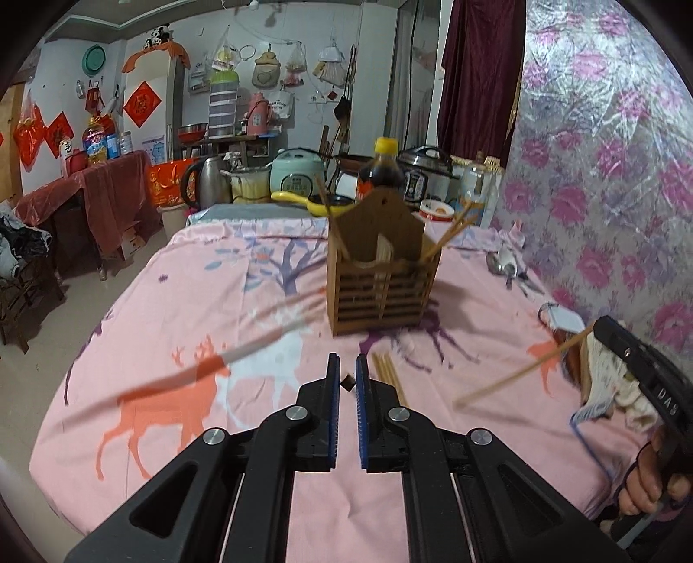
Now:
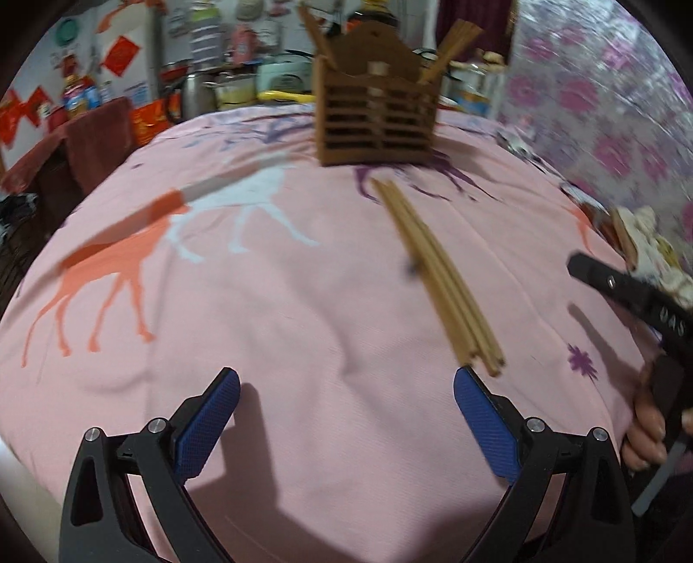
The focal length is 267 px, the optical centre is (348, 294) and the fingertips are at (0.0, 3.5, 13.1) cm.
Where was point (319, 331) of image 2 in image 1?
[336, 491]
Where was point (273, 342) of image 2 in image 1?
[311, 497]
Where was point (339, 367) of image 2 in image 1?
[348, 511]
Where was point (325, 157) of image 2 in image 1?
[336, 328]
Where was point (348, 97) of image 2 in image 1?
[357, 283]
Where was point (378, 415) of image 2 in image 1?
[366, 534]
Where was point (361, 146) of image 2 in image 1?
[365, 318]
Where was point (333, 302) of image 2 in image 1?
[344, 472]
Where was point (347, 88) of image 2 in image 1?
[356, 276]
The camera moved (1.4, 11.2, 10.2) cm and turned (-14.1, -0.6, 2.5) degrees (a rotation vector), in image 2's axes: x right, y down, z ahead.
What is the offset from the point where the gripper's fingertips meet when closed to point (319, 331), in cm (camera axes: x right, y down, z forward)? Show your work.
Same point in image 1: (336, 491)
Lens distortion: too large to triangulate
Estimated depth ≈ 14.0 cm
Right of the camera = (x - centre x) × depth / focal length = (319 - 348) × 14.0 / 267 = -1.5 cm
Down from the camera = (y - centre y) × depth / focal length = (331 - 294) × 14.0 / 267 = 1.9 cm
From the fingertips = (right, down, depth) - fingertips = (-1.5, 1.9, 14.0) - (0.0, 3.5, 13.1) = (-1.5, -1.6, 0.9) cm
Would closing now pinch that exact spot? maybe
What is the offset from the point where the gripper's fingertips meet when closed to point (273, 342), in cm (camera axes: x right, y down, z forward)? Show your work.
Same point in image 1: (311, 497)
Lens distortion: too large to triangulate
Estimated depth ≈ 13.4 cm
Right of the camera ≈ -3.9 cm
Down from the camera ≈ 2.5 cm
From the fingertips = (right, down, depth) - fingertips = (-3.9, 2.5, 13.4) - (0.0, 3.5, 13.1) = (-3.9, -1.0, 0.3) cm
Would closing now pinch that exact spot? maybe
